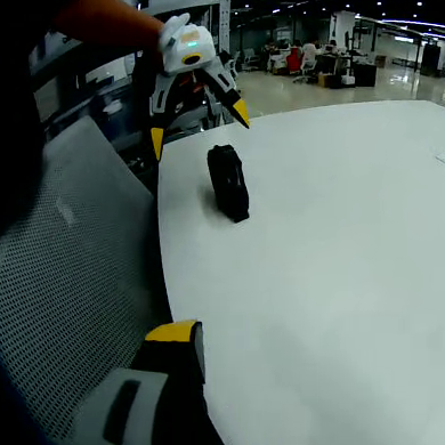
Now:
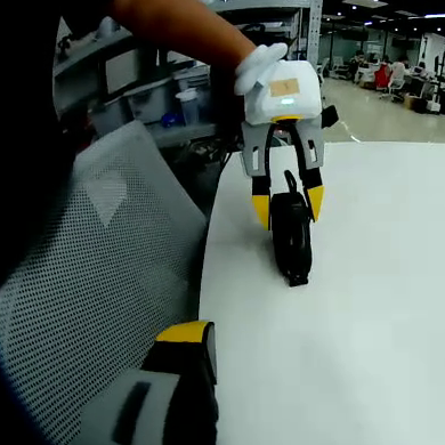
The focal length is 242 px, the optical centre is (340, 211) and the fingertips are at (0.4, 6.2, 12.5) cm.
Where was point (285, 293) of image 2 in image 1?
[231, 230]
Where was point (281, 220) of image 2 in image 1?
[217, 166]
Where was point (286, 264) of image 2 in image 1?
[228, 204]
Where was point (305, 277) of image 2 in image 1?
[246, 212]
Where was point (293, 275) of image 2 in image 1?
[235, 214]
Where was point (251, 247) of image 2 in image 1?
[196, 201]
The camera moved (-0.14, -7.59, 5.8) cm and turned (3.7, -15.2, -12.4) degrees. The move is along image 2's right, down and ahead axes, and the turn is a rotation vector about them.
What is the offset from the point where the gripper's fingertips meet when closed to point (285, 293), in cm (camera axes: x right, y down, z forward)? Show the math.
In image 1: (231, 230)
Lens distortion: too large to triangulate
Estimated depth ~ 27.2 cm
Right of the camera ~ -6.5 cm
Down from the camera ~ 9.9 cm
From the fingertips = (right, down, depth) - fingertips = (-6.5, 9.9, 27.2) - (0.4, 6.2, 12.5) = (-6.9, 3.7, 14.7) cm
If I closed now, would that point be between the fingertips? no
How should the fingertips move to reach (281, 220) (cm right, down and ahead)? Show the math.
In image 1: (217, 166)
Lens distortion: too large to triangulate
Estimated depth ~ 27.0 cm
Right of the camera ~ -6.7 cm
Down from the camera ~ 1.1 cm
From the fingertips = (right, down, depth) - fingertips = (-6.7, 1.1, 27.0) - (0.4, 6.2, 12.5) = (-7.1, -5.1, 14.5) cm
If I closed now, would that point be between the fingertips? no
